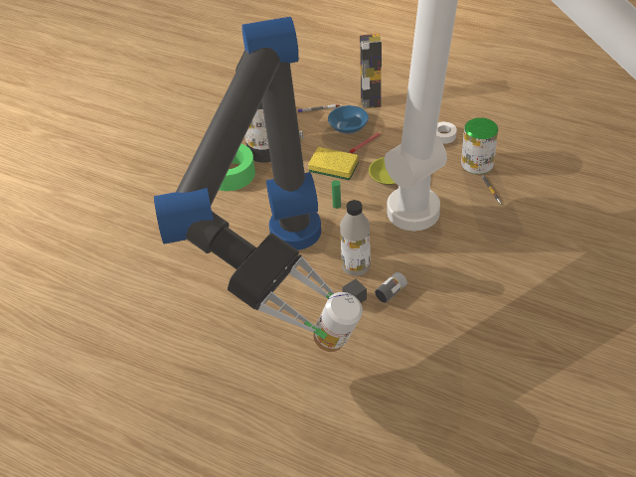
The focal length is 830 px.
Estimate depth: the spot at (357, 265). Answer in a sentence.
I'd estimate 167 centimetres.
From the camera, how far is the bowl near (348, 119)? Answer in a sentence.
Its depth is about 205 centimetres.
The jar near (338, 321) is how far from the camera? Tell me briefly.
132 centimetres from the camera.
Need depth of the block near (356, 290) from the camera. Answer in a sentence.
It's about 162 centimetres away.
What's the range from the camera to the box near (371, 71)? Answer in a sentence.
It's about 200 centimetres away.
